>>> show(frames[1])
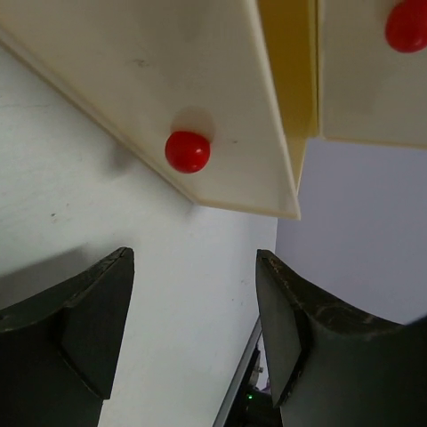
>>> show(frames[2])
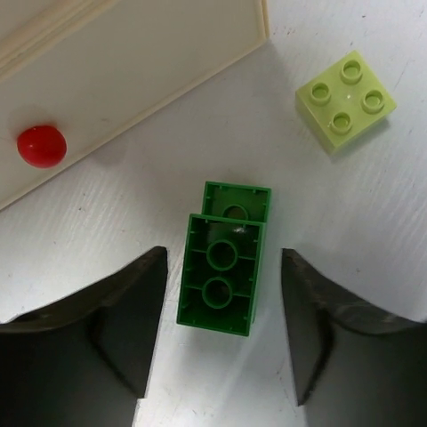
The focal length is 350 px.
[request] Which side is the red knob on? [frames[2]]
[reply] left
